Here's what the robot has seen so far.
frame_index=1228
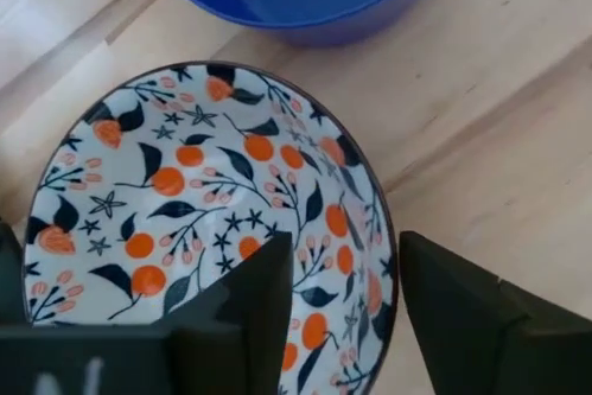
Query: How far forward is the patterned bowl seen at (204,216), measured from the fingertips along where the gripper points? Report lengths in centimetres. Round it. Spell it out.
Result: Four centimetres.
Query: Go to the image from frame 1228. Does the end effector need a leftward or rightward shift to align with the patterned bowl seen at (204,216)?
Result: Left.
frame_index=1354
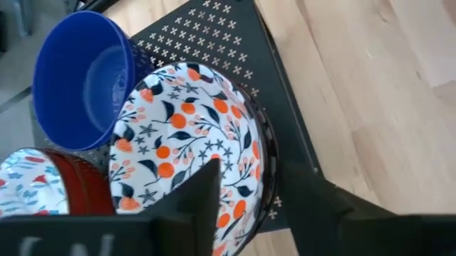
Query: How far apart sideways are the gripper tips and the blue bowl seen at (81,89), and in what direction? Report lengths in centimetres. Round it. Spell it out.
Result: Left: seventeen centimetres.
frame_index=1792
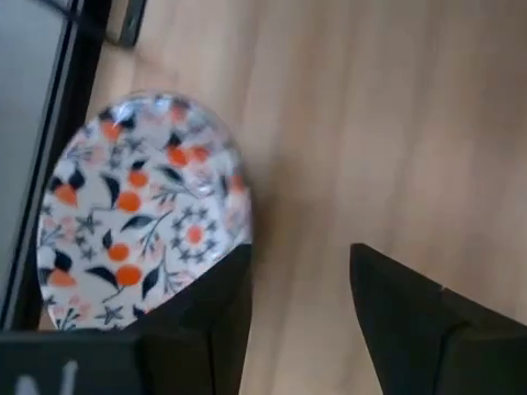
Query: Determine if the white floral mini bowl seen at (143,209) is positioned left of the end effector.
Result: Yes.
